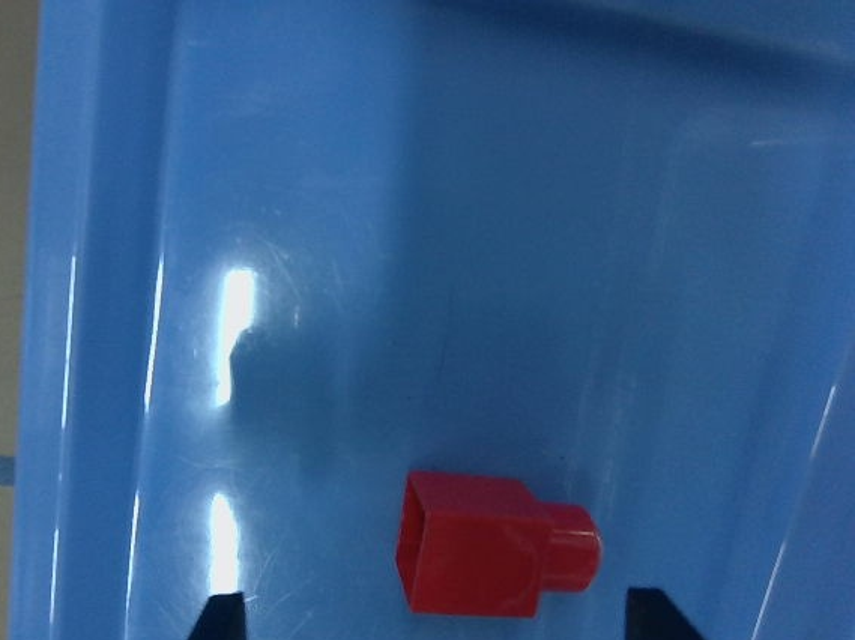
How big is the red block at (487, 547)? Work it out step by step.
Physical size ≈ 6.5 cm
Edges: (399, 539), (601, 558)
Apparent size = √((601 − 399)² + (558 − 539)²) = 203 px
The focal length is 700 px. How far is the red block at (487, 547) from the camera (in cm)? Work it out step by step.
Depth = focal length × physical size ÷ apparent size = 700 × 6.5 ÷ 203 = 22.4 cm
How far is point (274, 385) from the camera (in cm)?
23.0
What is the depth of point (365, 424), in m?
0.233
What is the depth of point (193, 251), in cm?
22.6
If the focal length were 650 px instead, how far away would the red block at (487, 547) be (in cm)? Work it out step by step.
Depth = focal length × physical size ÷ apparent size = 650 × 6.5 ÷ 203 = 20.8 cm
